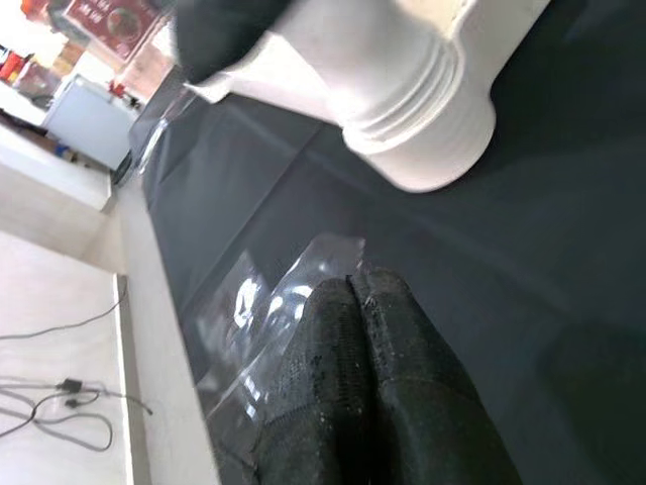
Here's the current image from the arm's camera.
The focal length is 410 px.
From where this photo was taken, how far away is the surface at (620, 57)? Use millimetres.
Around 140 millimetres.
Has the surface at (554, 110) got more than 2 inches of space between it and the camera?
Yes
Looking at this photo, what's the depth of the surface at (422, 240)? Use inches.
Around 6.5 inches.
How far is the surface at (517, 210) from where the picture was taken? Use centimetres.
Depth: 14.2 centimetres.
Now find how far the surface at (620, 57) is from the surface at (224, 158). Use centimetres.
27.3 centimetres
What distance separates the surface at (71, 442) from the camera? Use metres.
I'd say 1.106 metres.
